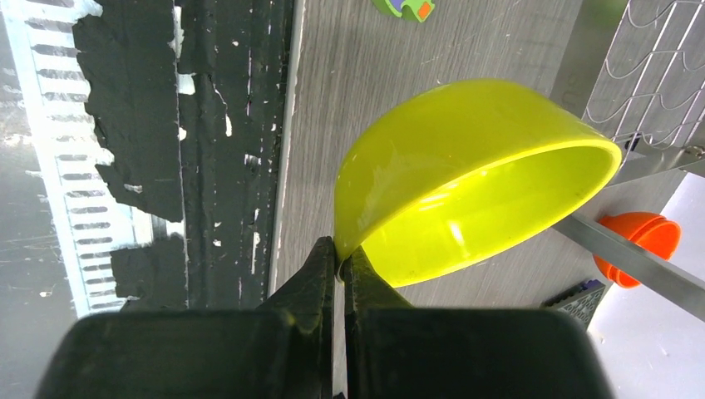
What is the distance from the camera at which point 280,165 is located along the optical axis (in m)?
0.25

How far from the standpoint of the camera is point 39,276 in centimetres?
21.5

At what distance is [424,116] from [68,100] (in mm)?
179

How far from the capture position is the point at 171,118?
0.20 meters

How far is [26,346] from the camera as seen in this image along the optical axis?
9.22 inches

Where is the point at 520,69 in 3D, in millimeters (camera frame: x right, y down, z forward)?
(151, -118, 312)

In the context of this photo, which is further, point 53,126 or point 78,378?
point 53,126

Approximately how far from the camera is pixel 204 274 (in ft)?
0.88

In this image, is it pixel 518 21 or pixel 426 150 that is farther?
pixel 518 21

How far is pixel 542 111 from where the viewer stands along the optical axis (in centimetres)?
10.9

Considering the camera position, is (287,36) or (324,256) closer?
(324,256)

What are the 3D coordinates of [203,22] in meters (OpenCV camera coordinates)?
(-0.077, -0.097, 0.190)

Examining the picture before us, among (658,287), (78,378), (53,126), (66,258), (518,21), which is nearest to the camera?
(78,378)

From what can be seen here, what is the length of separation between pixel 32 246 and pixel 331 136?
19.4 cm

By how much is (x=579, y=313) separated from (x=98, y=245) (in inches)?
28.14

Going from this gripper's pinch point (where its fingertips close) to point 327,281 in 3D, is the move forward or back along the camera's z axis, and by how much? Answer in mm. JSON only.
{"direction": "back", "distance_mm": 54}

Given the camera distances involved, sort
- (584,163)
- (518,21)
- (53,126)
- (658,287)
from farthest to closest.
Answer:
(518,21), (658,287), (53,126), (584,163)

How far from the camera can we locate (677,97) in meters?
0.36

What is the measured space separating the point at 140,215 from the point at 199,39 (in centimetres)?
11.3

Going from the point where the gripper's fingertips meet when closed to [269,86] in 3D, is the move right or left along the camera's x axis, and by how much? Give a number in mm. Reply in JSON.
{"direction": "left", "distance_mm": 46}

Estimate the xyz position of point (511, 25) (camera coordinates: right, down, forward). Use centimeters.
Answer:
(13.0, -14.2, 28.3)

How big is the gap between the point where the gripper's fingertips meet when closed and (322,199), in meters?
0.14

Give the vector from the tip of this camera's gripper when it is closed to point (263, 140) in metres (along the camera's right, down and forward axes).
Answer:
(-0.053, -0.061, 0.090)

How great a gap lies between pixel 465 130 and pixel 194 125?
0.552ft

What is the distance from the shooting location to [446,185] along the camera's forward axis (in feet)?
0.32

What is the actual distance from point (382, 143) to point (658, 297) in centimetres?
80.8

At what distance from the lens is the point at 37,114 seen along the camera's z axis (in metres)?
0.18
